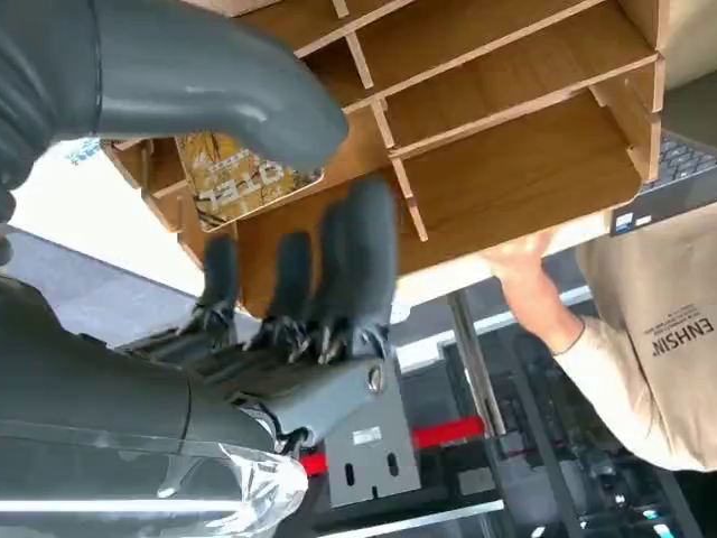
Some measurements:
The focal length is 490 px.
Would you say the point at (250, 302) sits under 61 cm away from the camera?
yep
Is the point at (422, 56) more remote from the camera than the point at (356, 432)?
nope
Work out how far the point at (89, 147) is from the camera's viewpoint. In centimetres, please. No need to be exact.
approximately 27 cm
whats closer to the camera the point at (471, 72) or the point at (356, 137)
the point at (471, 72)
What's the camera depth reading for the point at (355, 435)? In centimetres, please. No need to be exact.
approximately 110 cm
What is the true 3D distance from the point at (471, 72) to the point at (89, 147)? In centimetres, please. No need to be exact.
approximately 21 cm
